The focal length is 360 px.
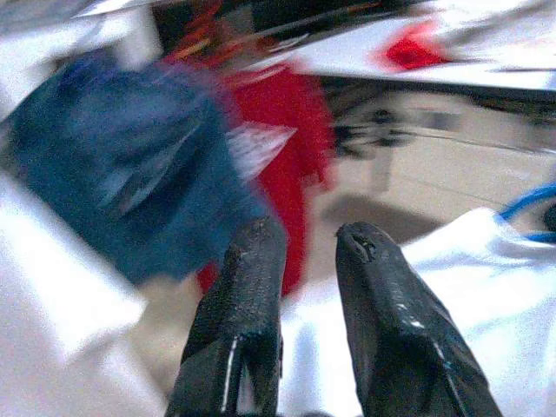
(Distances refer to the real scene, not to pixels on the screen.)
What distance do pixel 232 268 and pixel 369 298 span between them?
27 mm

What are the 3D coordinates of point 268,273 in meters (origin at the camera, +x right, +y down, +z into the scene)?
(-0.002, 0.012, 0.071)

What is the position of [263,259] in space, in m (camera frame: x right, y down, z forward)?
(-0.003, 0.010, 0.074)

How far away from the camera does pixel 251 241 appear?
0.078 metres

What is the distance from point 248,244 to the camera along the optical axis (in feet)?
0.252

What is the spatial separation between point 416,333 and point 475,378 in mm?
12

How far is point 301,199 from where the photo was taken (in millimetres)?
857

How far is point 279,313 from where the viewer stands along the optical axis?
0.066m

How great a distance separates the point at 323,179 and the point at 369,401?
0.759 m

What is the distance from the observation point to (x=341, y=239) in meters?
0.081

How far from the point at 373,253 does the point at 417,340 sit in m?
0.020

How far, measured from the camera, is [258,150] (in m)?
0.755

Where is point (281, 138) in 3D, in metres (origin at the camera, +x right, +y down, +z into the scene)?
(0.004, -0.157, 0.749)

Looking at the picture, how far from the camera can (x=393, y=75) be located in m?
0.756

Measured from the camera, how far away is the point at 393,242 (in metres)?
0.079

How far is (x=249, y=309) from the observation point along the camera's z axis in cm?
6.2
